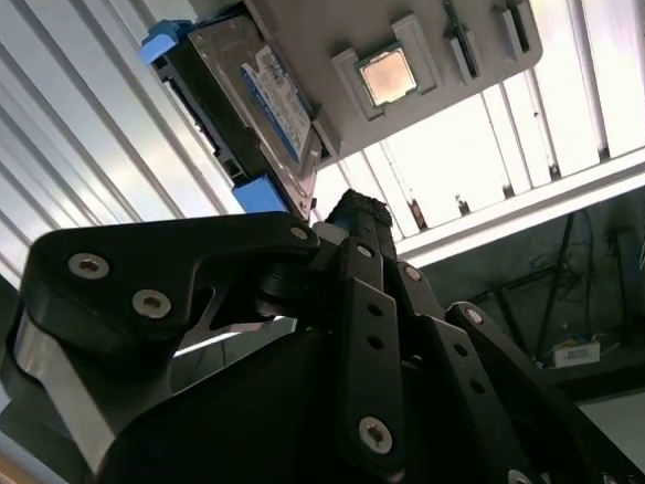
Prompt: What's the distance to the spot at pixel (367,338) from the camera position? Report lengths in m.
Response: around 0.086 m

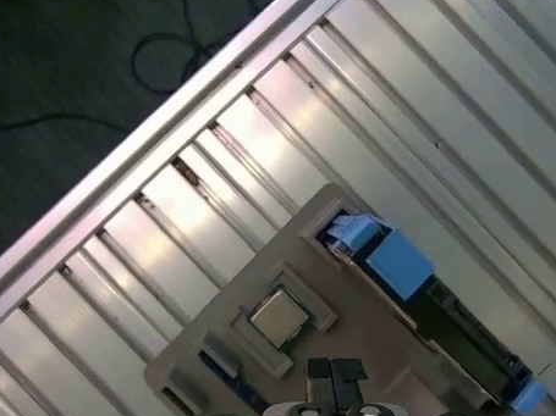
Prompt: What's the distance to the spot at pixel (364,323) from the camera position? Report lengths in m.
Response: around 0.366 m

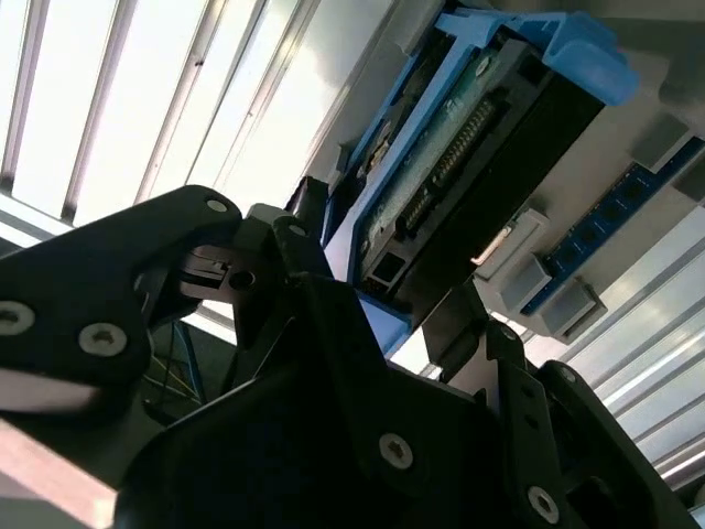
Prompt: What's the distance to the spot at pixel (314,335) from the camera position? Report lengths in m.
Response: around 0.083 m

